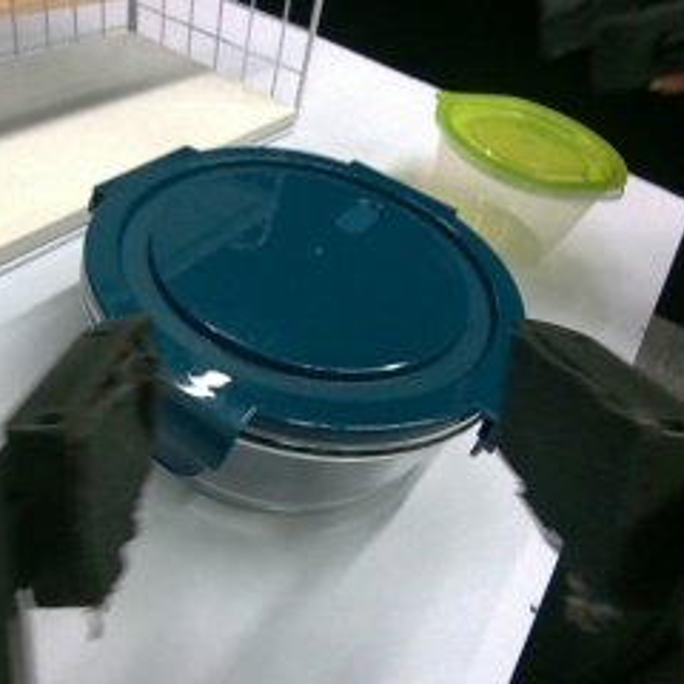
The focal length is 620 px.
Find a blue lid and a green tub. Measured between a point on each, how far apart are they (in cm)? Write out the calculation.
Blue lid: pixel (312, 269), depth: about 20.4 cm
Green tub: pixel (528, 141), depth: about 33.9 cm
Offset in the image plane: about 15.4 cm
Depth offset = 33.9 - 20.4 = 13.5 cm
Total distance = sqrt(offset in the image plane^2 + depth offset^2) = sqrt(15.4^2 + 13.5^2) = 20.5 cm
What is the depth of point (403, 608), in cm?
19.8
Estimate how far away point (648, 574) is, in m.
0.07
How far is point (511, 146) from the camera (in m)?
0.33
